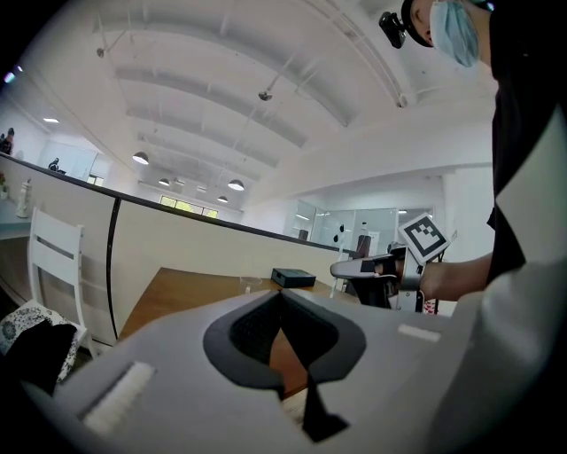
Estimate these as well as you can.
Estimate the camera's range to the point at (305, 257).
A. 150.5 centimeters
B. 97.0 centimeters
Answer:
B
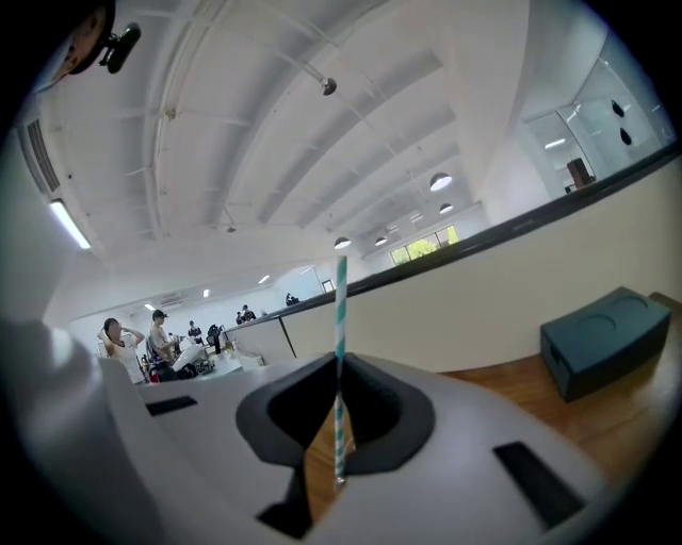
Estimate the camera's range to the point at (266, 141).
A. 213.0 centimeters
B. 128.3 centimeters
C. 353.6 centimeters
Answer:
A
